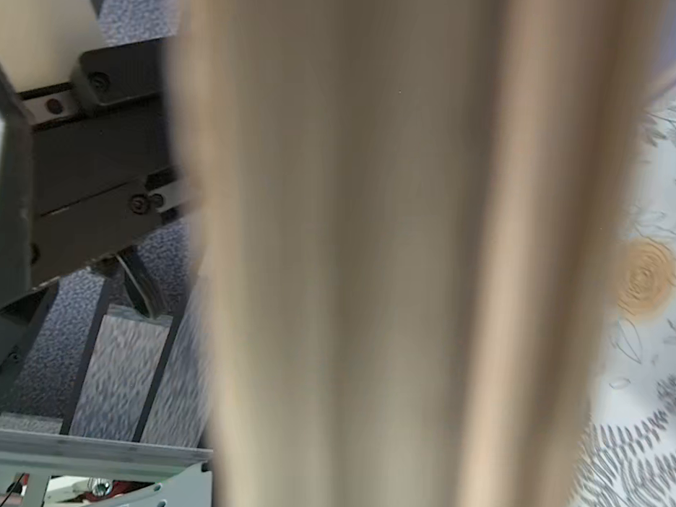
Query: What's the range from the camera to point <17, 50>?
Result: 17.8 cm.
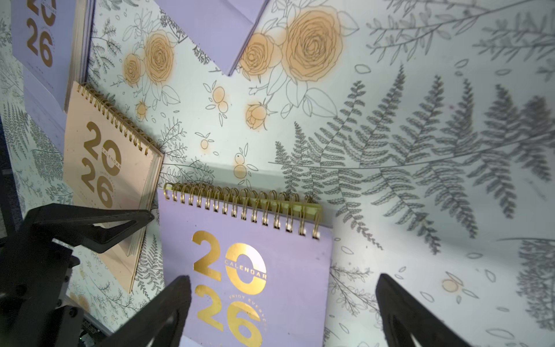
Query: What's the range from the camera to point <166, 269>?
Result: 16.7 cm.
